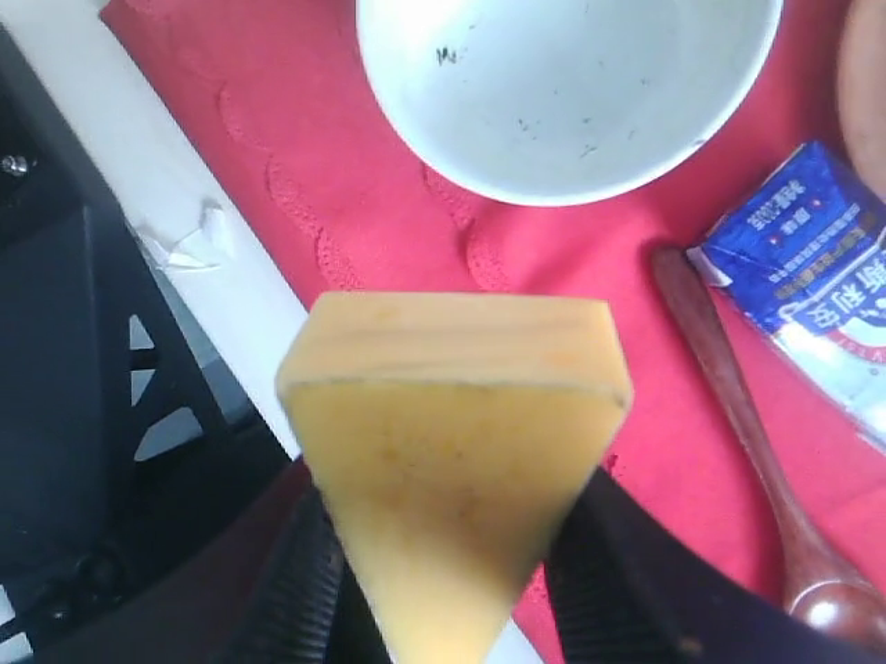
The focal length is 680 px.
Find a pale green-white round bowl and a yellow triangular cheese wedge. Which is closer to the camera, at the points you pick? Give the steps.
Pale green-white round bowl: at (569, 85), depth ≈ 25.5 cm
Yellow triangular cheese wedge: at (457, 415), depth ≈ 8.6 cm
Depths: 8.6 < 25.5
Closer: yellow triangular cheese wedge
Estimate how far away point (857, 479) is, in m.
0.242
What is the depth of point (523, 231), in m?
0.266
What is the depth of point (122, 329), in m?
0.329
